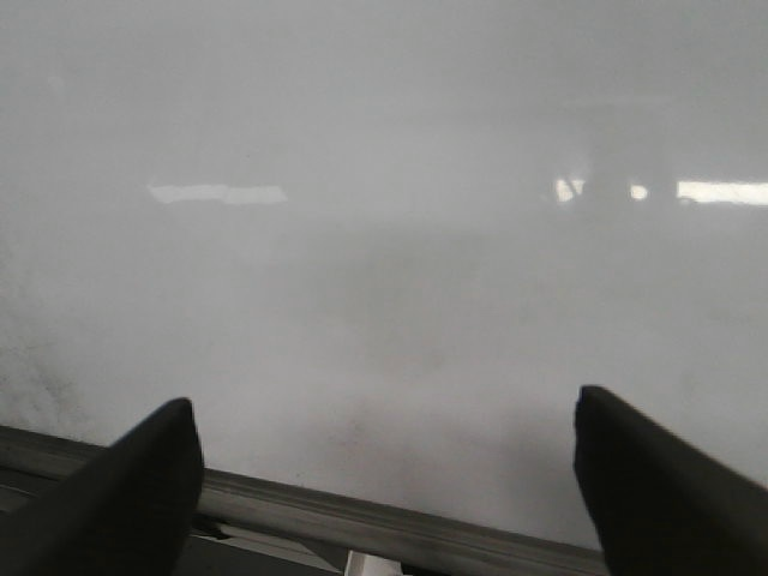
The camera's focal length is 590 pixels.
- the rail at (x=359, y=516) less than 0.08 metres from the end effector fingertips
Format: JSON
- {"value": false}
